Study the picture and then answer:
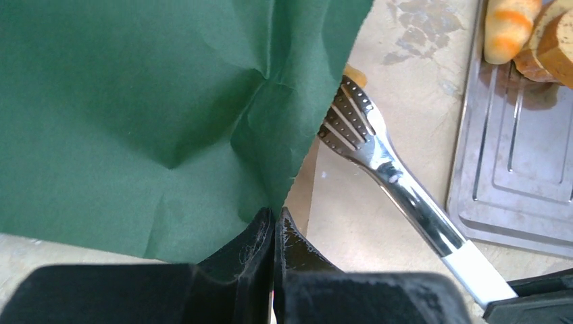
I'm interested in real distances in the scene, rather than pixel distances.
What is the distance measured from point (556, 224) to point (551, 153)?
9.1 centimetres

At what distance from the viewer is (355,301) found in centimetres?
3.1

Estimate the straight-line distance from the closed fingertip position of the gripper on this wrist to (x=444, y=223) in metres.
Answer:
0.115

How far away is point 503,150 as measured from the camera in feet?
1.152

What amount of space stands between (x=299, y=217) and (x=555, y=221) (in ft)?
1.107

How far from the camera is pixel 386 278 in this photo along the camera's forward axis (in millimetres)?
32

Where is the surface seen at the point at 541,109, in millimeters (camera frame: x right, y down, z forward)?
(319, -71, 366)

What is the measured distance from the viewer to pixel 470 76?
0.338 metres

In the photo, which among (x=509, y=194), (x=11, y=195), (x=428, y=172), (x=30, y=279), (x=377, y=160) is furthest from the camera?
(x=509, y=194)

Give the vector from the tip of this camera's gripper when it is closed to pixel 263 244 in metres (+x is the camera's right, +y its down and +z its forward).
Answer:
(-0.002, 0.002, -0.054)

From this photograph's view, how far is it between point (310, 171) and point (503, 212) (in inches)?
9.78

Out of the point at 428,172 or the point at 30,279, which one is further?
the point at 428,172

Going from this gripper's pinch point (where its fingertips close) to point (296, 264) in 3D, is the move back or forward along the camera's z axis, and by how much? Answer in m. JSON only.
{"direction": "back", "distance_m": 0.071}

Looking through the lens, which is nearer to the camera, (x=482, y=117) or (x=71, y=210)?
(x=71, y=210)

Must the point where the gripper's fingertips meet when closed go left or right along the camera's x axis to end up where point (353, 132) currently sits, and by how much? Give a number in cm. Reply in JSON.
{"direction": "right", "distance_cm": 5.1}

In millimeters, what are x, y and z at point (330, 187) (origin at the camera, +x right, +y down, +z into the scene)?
(41, 24, 302)

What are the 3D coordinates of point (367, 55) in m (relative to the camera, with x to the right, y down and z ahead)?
(0.084, -0.120, 0.314)

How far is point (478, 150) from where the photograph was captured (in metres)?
0.342

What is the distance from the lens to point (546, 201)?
365 millimetres

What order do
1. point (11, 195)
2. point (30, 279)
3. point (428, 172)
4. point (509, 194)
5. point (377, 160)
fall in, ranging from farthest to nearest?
point (509, 194)
point (428, 172)
point (11, 195)
point (377, 160)
point (30, 279)

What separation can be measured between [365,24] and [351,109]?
6.51 inches

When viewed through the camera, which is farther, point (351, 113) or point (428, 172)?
point (428, 172)

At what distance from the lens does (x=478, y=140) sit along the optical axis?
343mm

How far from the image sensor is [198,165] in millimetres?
242

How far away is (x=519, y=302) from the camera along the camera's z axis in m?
0.171

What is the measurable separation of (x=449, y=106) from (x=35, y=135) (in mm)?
401

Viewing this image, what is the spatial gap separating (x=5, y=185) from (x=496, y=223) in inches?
19.24
